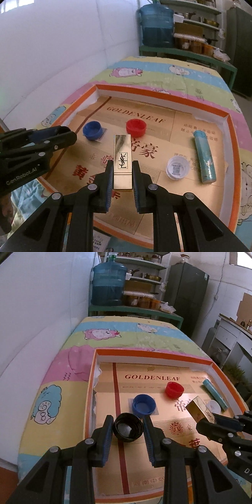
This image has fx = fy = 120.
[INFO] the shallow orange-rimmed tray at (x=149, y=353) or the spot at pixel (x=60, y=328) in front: shallow orange-rimmed tray at (x=149, y=353)
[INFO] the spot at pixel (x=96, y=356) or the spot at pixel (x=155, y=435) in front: spot at pixel (x=155, y=435)
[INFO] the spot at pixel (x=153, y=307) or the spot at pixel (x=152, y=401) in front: spot at pixel (x=152, y=401)
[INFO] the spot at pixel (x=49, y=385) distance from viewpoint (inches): 7
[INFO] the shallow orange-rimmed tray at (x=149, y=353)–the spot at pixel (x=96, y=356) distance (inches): 4
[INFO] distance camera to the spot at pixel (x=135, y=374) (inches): 9
